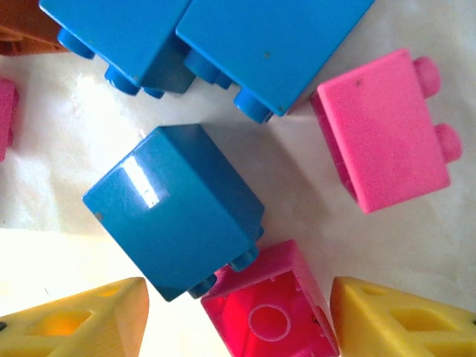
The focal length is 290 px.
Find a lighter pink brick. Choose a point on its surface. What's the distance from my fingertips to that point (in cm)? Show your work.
Where the fingertips would meet: at (240, 292), depth ≈ 9.3 cm
Lighter pink brick: at (379, 134), depth ≈ 6.4 cm
Ahead = object depth − fingertip depth = 6.4 − 9.3 = -2.9 cm
Right of the fingertips ≈ 3.0 cm
Down from the fingertips ≈ -4.6 cm
Distance = √(ahead² + right² + down²) = √((-2.9)² + 3.0² + (-4.6)²) = 6.2 cm
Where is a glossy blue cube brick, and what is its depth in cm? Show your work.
Location: (175, 208)
Opposite edges: (131, 151), (226, 264)
Size in the image = √((226 − 131)² + (264 − 151)²) = 148 px
Physical size ≈ 3.8 cm
Distance from the camera = focal length × physical size ÷ size in the image = 290 × 3.8 ÷ 148 = 7.4 cm
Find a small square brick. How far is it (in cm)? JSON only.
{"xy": [271, 316], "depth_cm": 8.8}
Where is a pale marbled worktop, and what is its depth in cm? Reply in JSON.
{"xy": [316, 223], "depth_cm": 10.2}
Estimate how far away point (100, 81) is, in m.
0.105
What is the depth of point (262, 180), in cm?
10.2
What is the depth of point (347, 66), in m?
0.090
